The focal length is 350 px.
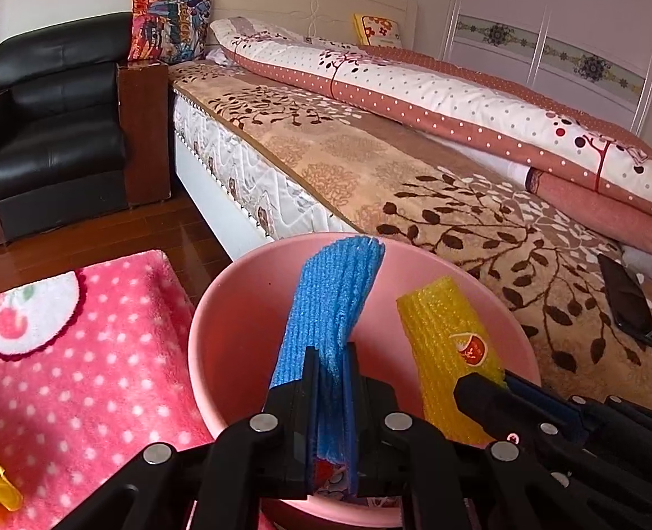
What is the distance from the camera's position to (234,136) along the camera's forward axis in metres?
0.69

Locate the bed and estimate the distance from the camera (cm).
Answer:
[440, 188], 43.2 cm

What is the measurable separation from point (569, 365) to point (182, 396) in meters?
0.30

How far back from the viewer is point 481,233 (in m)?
0.36

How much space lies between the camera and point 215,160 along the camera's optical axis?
0.80 m

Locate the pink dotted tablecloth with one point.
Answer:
(76,374)

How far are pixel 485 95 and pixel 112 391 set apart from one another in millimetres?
627

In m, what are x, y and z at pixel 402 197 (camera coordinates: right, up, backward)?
(0.094, 0.083, -0.412)

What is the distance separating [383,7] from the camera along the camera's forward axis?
181.4cm

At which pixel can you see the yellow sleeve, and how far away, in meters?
(446, 357), 0.137 meters

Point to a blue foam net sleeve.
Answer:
[334,300]

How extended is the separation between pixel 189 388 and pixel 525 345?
22.1cm

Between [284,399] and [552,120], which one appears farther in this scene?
[552,120]

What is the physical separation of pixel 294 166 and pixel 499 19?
266.6 cm

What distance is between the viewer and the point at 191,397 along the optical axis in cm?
17.9

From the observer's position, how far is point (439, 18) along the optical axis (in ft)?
7.07

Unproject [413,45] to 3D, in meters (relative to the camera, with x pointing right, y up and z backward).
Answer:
(0.640, 1.627, -2.124)

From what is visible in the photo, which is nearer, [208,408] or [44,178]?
[208,408]

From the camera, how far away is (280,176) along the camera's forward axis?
1.850ft

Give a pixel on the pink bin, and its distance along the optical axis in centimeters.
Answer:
[216,346], 19.3 centimeters

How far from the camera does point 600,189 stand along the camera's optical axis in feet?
1.19

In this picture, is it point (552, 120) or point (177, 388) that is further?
point (552, 120)

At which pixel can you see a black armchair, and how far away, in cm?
[53,121], 95.4 cm
